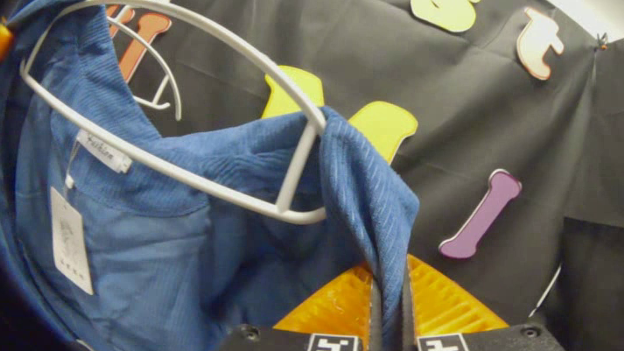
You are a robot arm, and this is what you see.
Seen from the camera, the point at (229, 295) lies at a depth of 19.3cm.
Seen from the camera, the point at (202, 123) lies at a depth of 56.6cm.
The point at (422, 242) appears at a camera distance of 62.0cm.
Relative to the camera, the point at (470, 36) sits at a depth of 57.1cm.
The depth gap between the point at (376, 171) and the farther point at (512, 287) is 50.5cm.
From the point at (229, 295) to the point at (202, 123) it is 46.5cm.
